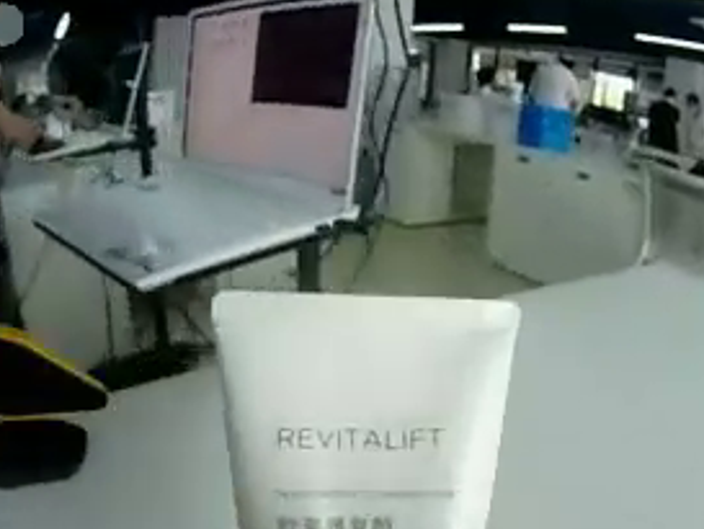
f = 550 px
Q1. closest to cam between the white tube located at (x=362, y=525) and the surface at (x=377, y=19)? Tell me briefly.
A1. The white tube located at (x=362, y=525) is closer.

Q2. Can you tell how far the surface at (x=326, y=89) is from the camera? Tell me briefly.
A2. I'd estimate 0.569 metres.

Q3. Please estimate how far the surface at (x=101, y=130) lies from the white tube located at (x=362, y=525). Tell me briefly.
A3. The distance is about 1.485 metres.

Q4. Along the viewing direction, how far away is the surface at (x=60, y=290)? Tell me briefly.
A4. 1.645 metres.

